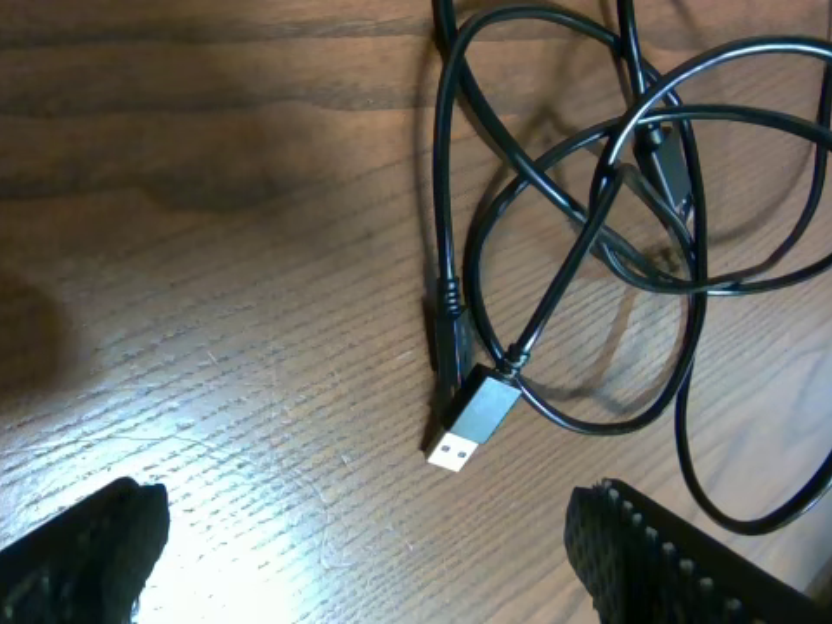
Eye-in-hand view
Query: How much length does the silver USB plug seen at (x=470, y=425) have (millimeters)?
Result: About 33 mm.
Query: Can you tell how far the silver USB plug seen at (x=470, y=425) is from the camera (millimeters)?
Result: About 166 mm.
